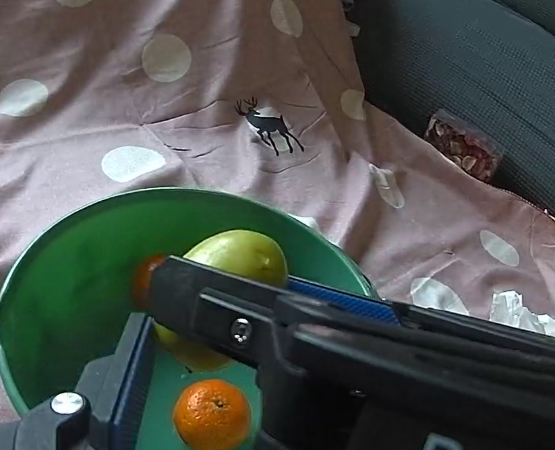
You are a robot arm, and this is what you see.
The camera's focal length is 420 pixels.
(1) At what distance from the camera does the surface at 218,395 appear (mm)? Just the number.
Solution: 208
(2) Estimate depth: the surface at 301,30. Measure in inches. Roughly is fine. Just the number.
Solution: 22
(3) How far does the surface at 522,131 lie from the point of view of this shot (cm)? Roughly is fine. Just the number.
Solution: 56
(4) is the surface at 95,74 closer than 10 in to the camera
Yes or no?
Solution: no
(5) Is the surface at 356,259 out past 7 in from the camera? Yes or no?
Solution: yes
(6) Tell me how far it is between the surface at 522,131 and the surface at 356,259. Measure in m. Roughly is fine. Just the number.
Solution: 0.40
